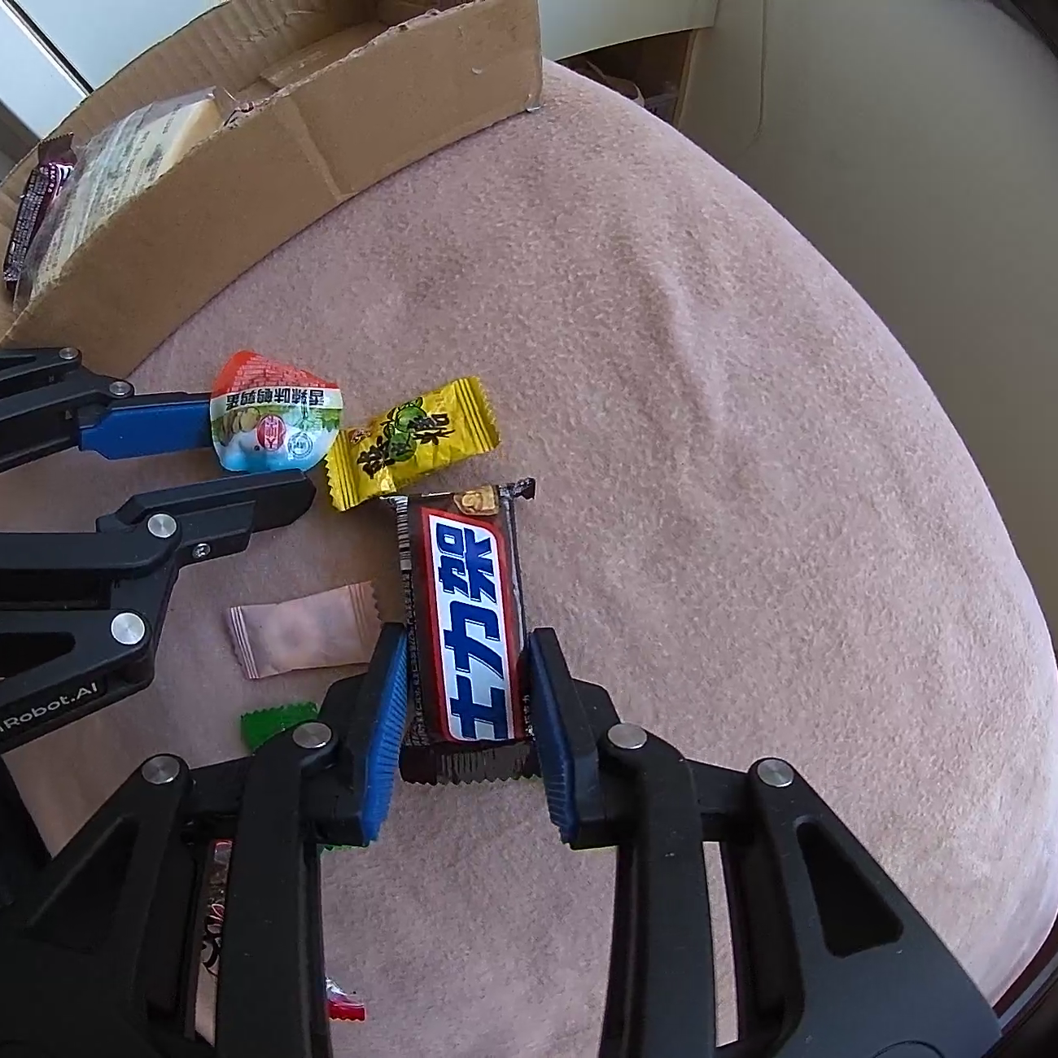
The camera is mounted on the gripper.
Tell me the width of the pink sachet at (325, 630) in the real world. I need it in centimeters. My estimate is 2.0 centimeters.
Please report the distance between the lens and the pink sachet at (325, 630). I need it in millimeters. It's 137 millimeters away.
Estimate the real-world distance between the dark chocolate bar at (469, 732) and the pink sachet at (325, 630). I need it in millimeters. Approximately 54 millimeters.
